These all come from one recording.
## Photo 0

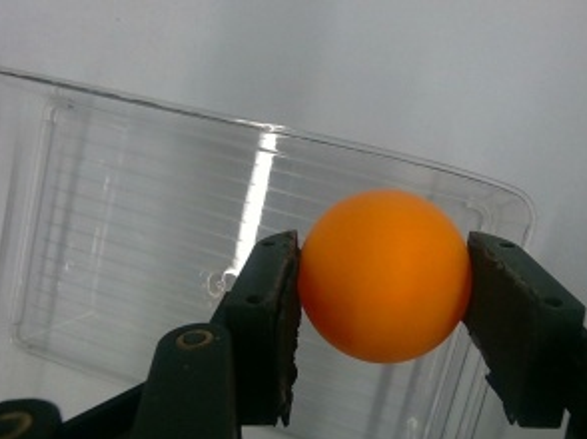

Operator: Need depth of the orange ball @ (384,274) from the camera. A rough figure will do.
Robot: 8 cm
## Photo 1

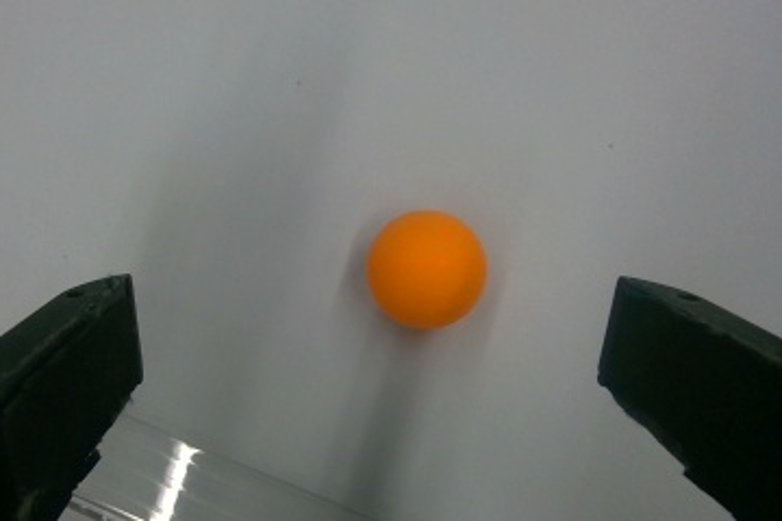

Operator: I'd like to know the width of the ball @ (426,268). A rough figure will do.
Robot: 4 cm
